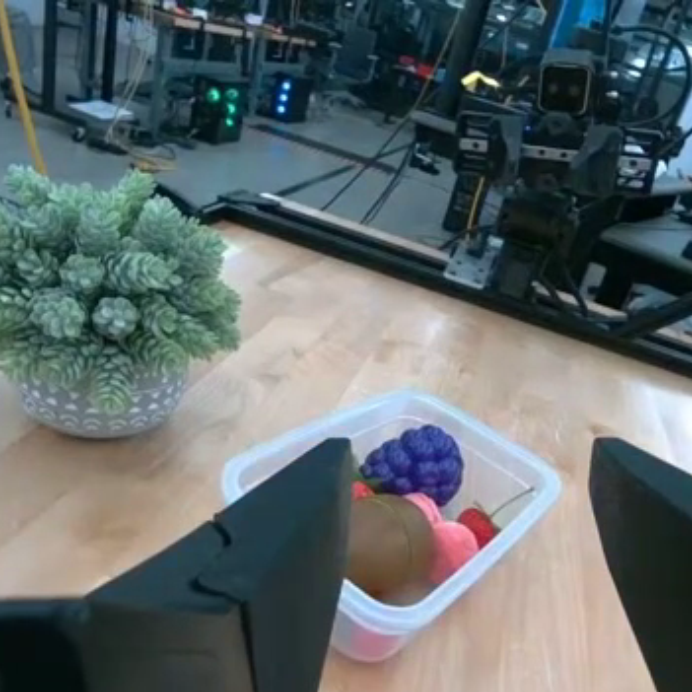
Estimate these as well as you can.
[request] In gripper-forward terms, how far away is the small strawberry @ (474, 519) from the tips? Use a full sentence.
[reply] The axial distance from the jaws to the small strawberry @ (474, 519) is 222 millimetres.
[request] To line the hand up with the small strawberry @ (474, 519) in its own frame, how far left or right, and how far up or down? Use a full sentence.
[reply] Aligning the claw with the small strawberry @ (474, 519) in gripper coordinates takes 21 millimetres right and 159 millimetres down.
